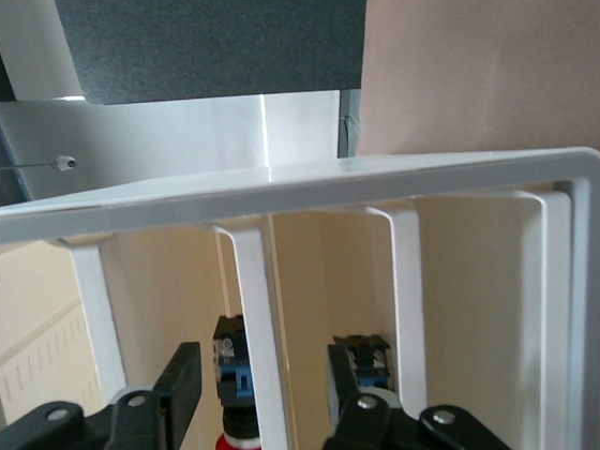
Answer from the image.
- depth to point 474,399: 254 millimeters
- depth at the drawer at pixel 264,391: 186 millimeters
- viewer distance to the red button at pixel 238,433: 224 millimeters
